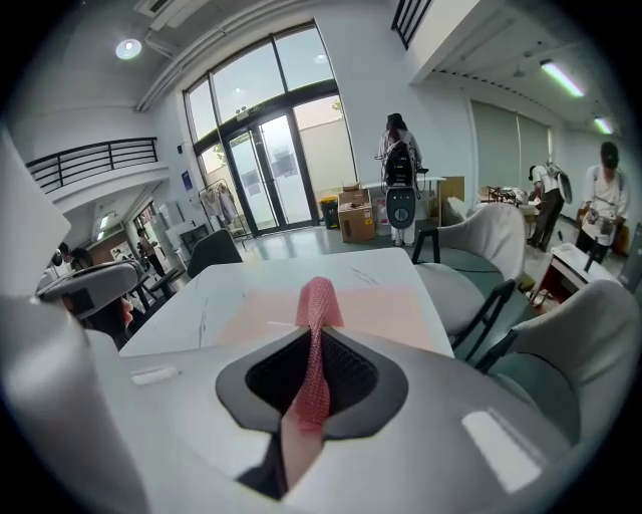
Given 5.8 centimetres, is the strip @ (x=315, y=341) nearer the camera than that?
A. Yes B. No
B.
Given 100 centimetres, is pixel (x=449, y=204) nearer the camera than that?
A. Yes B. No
B.
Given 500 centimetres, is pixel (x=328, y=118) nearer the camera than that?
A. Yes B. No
A.
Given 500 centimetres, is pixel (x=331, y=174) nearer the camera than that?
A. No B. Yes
B.
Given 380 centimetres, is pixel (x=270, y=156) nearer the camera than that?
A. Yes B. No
A.
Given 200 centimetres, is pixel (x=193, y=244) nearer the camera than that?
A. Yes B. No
B.
